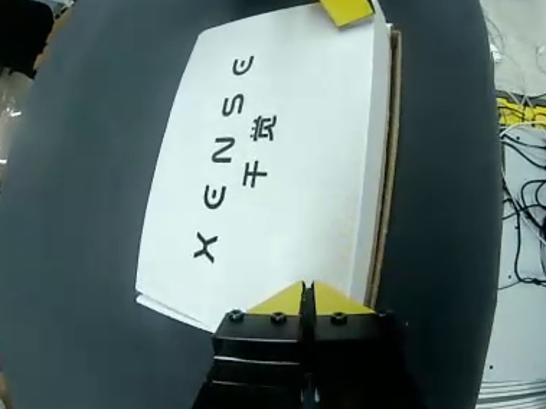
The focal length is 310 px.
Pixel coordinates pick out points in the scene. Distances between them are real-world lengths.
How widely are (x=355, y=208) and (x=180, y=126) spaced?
127 millimetres

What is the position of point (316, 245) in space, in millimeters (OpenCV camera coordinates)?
(18, 18, 129)

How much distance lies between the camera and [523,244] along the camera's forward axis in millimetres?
636

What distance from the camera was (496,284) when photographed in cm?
14.8

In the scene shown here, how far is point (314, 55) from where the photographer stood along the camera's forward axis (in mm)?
145

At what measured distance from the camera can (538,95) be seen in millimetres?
730

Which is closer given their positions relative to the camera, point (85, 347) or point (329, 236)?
point (329, 236)

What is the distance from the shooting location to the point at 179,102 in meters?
0.196

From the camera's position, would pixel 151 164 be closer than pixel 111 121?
Yes

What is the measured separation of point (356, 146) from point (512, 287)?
0.848 meters

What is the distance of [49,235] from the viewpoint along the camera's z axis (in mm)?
303

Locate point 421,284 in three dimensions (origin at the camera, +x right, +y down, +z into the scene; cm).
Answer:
(8.9, 5.1, 16.5)

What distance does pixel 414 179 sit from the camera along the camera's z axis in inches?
6.97

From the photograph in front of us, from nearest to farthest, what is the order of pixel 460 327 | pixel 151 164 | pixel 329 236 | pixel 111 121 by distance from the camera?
pixel 329 236 → pixel 460 327 → pixel 151 164 → pixel 111 121

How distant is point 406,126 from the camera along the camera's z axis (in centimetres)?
18.4

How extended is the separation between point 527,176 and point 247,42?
2.944ft

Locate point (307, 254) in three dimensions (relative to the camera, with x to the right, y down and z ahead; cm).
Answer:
(1.5, 2.2, 13.1)

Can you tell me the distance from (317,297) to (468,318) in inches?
4.76

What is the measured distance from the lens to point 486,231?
0.508ft

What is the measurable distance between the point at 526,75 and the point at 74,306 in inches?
54.39

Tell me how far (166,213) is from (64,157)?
0.812ft

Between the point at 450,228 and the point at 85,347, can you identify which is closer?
the point at 450,228

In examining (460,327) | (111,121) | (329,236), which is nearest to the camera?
(329,236)
